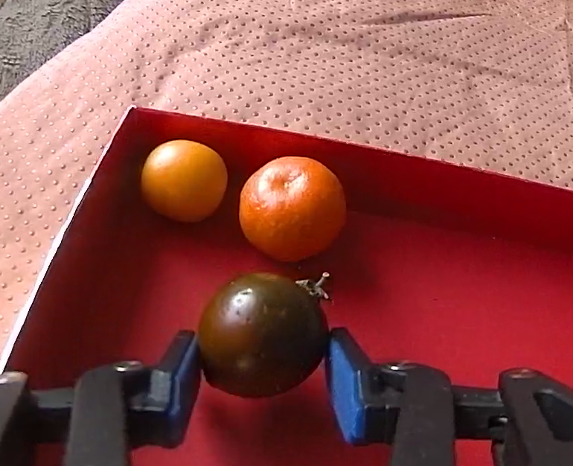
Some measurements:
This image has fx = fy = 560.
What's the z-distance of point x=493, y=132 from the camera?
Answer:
11.5 in
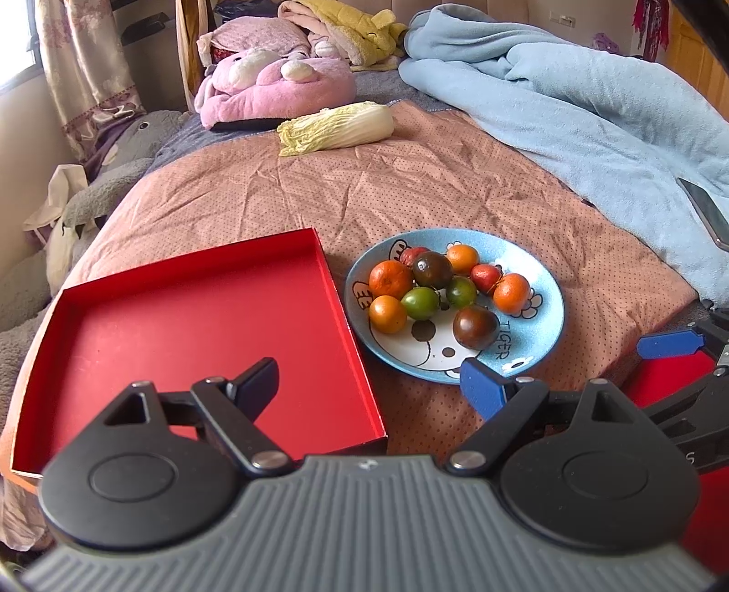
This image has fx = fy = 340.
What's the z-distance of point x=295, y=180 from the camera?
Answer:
19.7 in
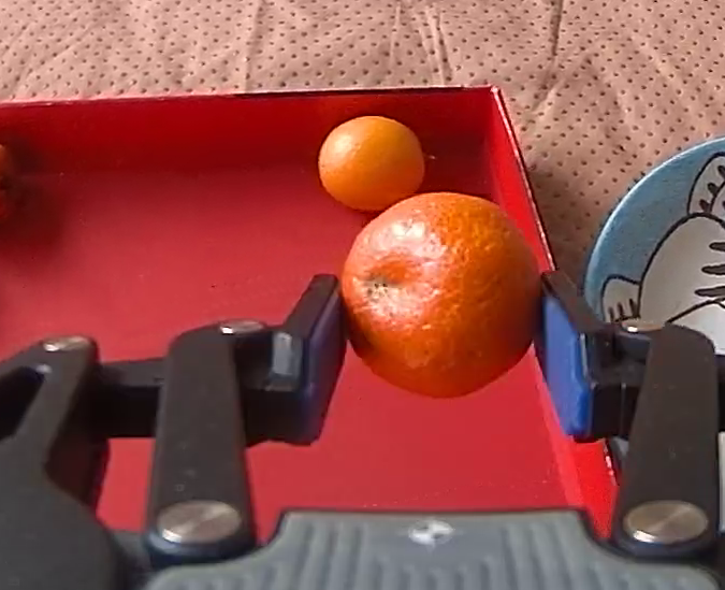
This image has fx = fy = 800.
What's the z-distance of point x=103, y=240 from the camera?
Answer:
11.0 in
